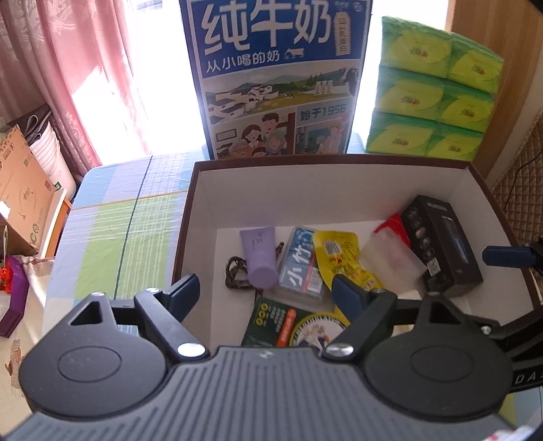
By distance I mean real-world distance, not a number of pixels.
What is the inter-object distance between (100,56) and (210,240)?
1.174 m

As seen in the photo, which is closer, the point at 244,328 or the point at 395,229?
the point at 244,328

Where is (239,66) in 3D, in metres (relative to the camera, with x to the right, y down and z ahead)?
(-0.028, -0.157, 0.231)

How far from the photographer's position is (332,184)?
0.277 m

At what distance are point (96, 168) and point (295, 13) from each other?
1.543 ft

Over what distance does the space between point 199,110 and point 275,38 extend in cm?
11.4

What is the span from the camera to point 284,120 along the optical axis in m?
0.308

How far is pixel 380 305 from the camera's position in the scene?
8.4 centimetres

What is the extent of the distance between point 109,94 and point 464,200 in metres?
1.399

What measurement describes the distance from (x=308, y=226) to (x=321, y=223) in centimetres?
1.9

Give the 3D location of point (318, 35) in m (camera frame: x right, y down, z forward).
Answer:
(0.059, -0.205, 0.229)

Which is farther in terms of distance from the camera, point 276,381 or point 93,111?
point 93,111

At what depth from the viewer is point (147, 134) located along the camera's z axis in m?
1.220

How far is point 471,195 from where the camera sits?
9.88 inches

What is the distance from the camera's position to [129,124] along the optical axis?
1.136 metres

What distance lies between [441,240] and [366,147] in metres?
0.241

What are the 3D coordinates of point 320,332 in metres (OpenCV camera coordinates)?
(0.055, 0.117, 0.232)

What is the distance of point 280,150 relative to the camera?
1.134 feet

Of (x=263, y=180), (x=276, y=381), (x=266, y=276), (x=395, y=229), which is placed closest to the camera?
(x=276, y=381)

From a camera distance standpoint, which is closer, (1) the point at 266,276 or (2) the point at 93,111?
(1) the point at 266,276

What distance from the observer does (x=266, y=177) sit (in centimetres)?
26.7

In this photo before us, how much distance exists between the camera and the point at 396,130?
390 mm

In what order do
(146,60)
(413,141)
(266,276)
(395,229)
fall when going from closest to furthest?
(266,276)
(395,229)
(413,141)
(146,60)
